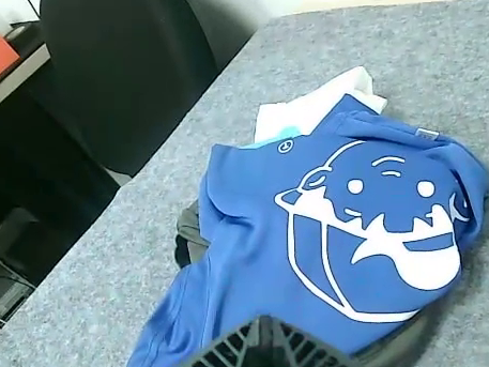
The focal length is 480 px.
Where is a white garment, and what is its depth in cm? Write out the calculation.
Pixel: (301, 112)
Opposite edges: (255, 123), (372, 88)
Span in pixels = √((372 − 255)² + (123 − 88)²) = 122 px
True span ≈ 11.2 cm
Depth = focal length × true span ÷ span in pixels = 480 × 11.2 ÷ 122 = 44.1 cm
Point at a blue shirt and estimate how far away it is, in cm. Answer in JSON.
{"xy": [339, 227], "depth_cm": 29.4}
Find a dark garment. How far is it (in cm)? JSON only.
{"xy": [390, 358], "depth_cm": 27.6}
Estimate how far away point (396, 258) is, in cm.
28.4
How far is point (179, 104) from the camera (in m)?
0.668
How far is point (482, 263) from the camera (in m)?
0.310
